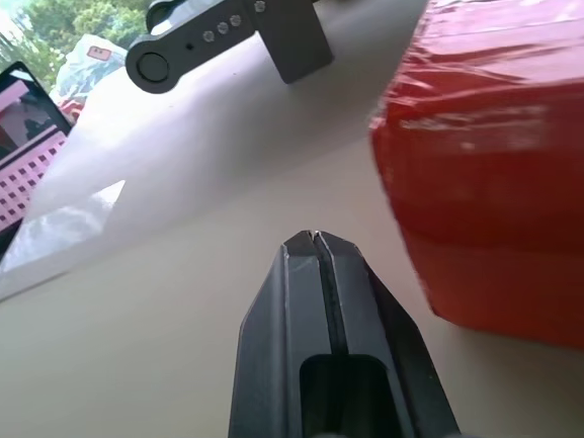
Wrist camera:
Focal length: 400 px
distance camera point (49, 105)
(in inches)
22.7
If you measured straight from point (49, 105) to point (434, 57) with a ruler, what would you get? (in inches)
25.2
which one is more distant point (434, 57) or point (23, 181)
point (23, 181)
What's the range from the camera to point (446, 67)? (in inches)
3.3
